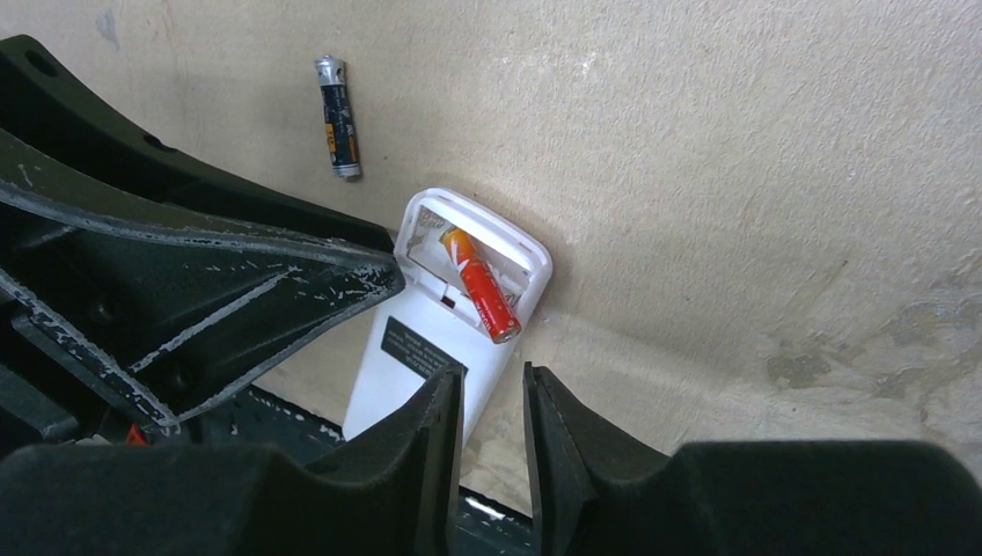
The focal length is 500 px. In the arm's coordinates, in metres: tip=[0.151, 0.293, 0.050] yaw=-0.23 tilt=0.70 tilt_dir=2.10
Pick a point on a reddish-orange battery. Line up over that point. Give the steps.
Reddish-orange battery: pixel (499, 319)
Going straight down, the gripper lands at: (549, 327)
Error right in the picture ≈ -0.004 m
Error up in the picture ≈ 0.013 m
Picture right, in the arm's axes = (cos(yaw), sin(yaw)) = (cos(-0.23), sin(-0.23)) = (0.974, -0.228)
Picture up, in the arm's axes = (-sin(yaw), cos(yaw)) = (0.228, 0.974)
Move = error right × picture right + error up × picture up = -0.004 × (0.974, -0.228) + 0.013 × (0.228, 0.974) = (-0.001, 0.014) m
Target = tip + move = (0.151, 0.293) + (-0.001, 0.014) = (0.150, 0.307) m
Length of the move = √((-0.001)² + 0.014²) = 0.014 m
Lined up before moving (within 0.02 m)? 0.014 < 0.02, so yes
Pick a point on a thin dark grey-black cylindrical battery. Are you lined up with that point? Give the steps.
Thin dark grey-black cylindrical battery: pixel (342, 141)
Going straight down, the gripper lands at: (549, 327)
Error right in the picture ≈ -0.080 m
Error up in the picture ≈ 0.064 m
Picture right, in the arm's axes = (cos(yaw), sin(yaw)) = (cos(-0.23), sin(-0.23)) = (0.974, -0.228)
Picture up, in the arm's axes = (-sin(yaw), cos(yaw)) = (0.228, 0.974)
Move = error right × picture right + error up × picture up = -0.080 × (0.974, -0.228) + 0.064 × (0.228, 0.974) = (-0.063, 0.081) m
Target = tip + move = (0.151, 0.293) + (-0.063, 0.081) = (0.088, 0.374) m
Length of the move = √((-0.063)² + 0.081²) = 0.103 m
Lined up (within 0.02 m)? 0.103 ≥ 0.02, so no
